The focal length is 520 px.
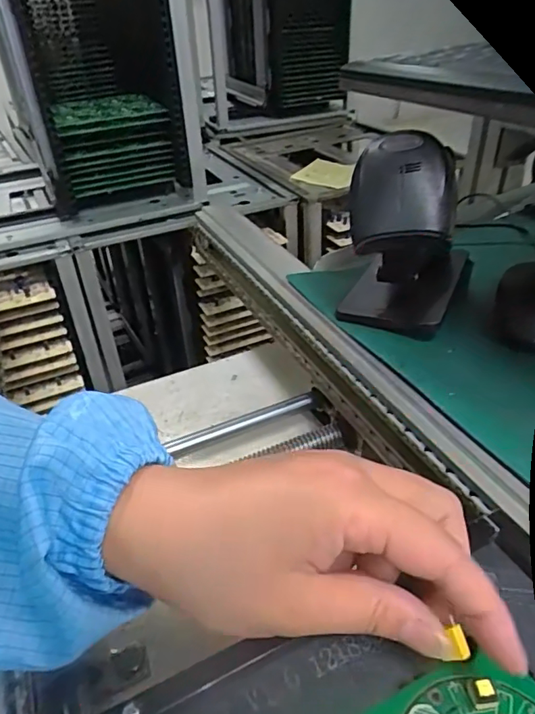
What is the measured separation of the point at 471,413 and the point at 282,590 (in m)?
0.208

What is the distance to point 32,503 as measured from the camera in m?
0.182

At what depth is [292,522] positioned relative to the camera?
18.6cm

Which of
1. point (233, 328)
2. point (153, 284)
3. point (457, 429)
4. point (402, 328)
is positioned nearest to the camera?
point (457, 429)

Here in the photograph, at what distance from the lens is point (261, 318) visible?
20.18 inches

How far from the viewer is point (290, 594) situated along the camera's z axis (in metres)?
0.182

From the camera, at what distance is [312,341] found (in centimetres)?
41.9

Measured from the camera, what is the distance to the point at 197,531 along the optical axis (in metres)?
0.194

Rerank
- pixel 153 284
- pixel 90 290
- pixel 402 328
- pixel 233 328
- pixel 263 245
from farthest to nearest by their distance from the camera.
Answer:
pixel 153 284, pixel 233 328, pixel 90 290, pixel 263 245, pixel 402 328

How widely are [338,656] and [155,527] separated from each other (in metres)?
0.099

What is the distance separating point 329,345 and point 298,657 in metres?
0.227

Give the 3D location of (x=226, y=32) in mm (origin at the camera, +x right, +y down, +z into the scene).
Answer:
(-107, -849, 1362)

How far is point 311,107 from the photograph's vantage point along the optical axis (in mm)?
1147

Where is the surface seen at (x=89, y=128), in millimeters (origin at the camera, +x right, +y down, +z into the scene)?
(-224, -288, 654)

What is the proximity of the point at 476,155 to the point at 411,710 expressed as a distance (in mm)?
502

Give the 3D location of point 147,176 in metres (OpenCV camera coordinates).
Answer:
(-0.165, -0.248, 0.715)

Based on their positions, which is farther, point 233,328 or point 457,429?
point 233,328

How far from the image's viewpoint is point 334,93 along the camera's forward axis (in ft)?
3.707

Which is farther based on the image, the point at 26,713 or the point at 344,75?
the point at 344,75

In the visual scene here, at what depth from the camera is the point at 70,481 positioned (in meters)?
0.191

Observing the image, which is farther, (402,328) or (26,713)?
(402,328)

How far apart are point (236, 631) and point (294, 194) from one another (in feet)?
2.217

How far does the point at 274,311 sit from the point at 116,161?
1.219 feet
